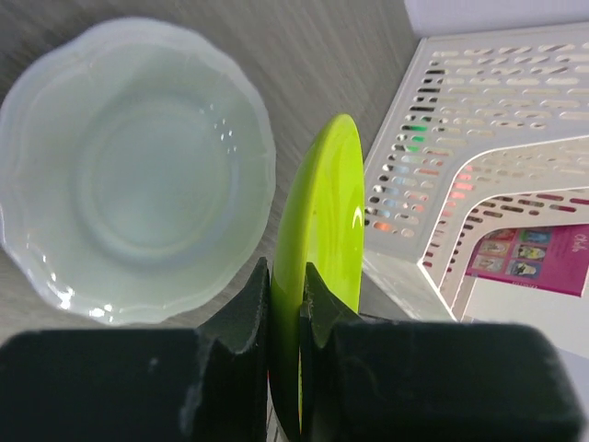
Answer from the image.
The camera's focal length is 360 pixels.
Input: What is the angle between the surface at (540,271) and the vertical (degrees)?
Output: 8
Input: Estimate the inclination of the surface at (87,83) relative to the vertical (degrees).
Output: 59
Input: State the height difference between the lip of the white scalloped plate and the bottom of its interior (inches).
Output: 0.7
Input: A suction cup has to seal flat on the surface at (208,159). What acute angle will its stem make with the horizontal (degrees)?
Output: 89
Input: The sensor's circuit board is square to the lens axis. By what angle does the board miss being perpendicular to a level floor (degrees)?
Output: 38
